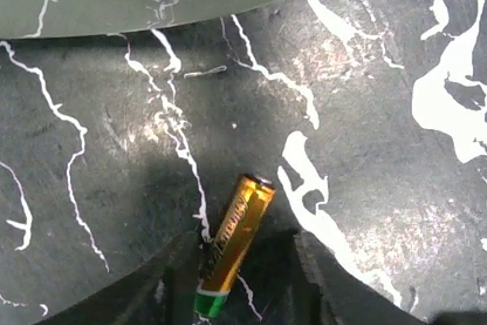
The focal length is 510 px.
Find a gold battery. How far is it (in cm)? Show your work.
Location: (228, 248)
Edge pixels: (199, 311), (259, 178)
Size in pixels = sqrt((259 - 199)^2 + (311 - 178)^2) = 146 px
Real size: about 4.5 cm
Depth = focal length * real size / size in pixels = 510 * 4.5 / 146 = 15.7 cm
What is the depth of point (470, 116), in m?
0.15
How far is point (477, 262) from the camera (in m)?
0.16
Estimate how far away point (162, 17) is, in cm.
13.4
